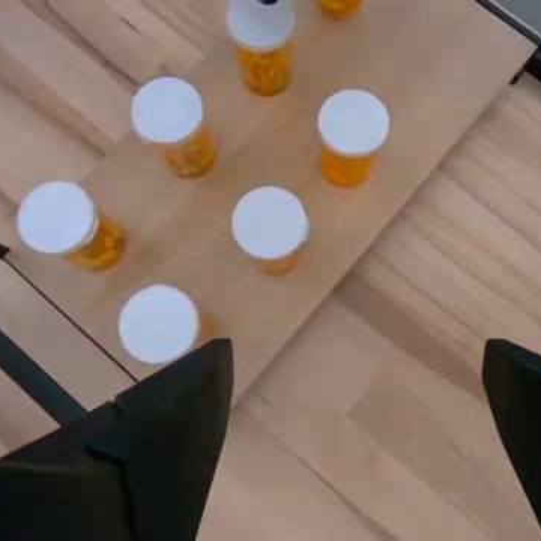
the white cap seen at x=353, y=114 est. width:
4.6 centimeters.
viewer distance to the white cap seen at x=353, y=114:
31.2 centimeters.
